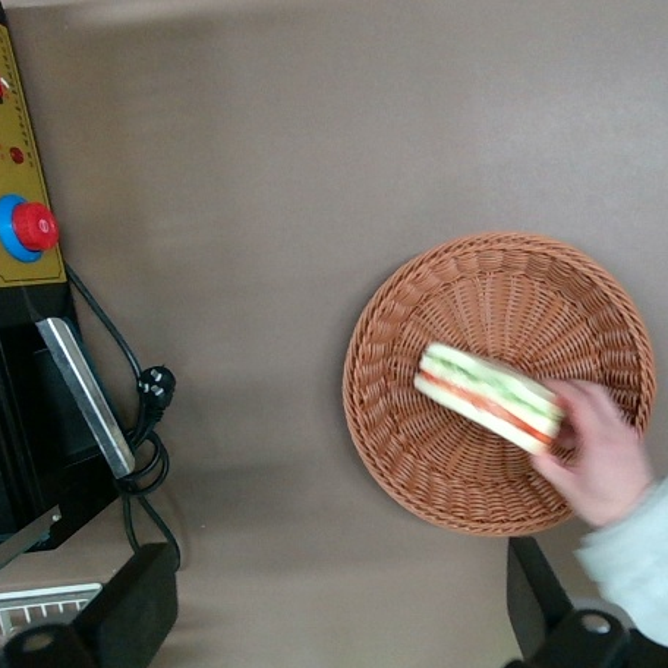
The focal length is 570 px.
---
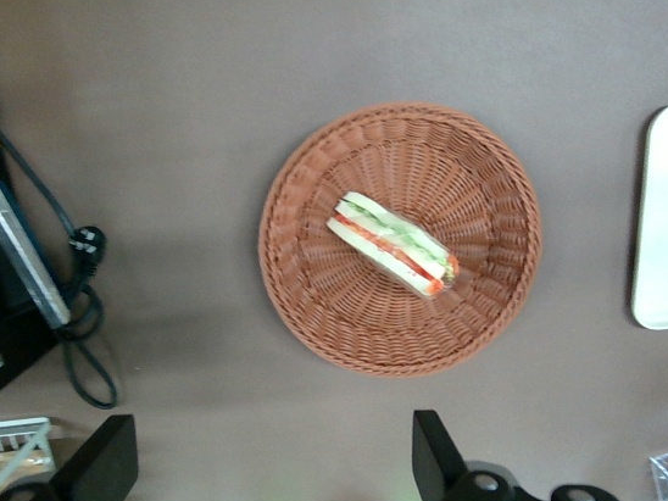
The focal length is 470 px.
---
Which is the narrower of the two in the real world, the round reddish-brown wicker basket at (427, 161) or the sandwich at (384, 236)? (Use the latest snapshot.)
the sandwich
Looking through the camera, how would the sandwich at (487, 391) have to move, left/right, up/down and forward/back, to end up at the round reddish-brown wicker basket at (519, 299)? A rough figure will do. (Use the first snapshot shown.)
right by 0.04 metres, up by 0.09 metres and forward by 0.04 metres
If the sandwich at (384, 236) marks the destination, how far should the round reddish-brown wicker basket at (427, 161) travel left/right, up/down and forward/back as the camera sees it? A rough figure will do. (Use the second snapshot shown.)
left by 0.05 metres, down by 0.08 metres and back by 0.04 metres
